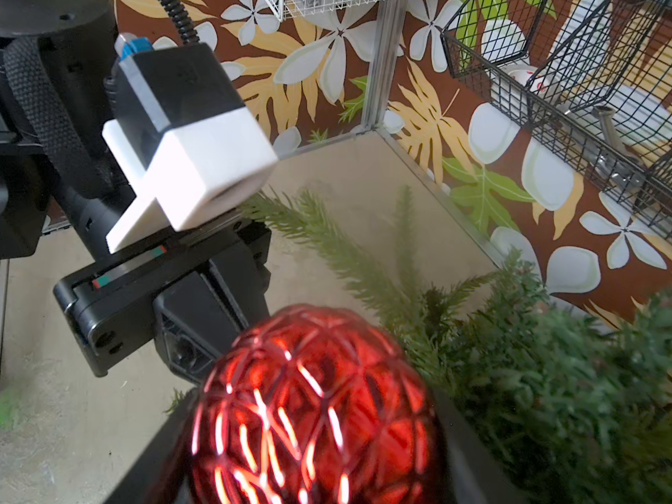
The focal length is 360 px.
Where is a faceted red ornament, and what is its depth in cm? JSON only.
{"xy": [317, 435], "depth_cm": 6.1}
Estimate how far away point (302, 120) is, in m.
0.765
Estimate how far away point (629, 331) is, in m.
0.109
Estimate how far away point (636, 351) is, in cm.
10.6
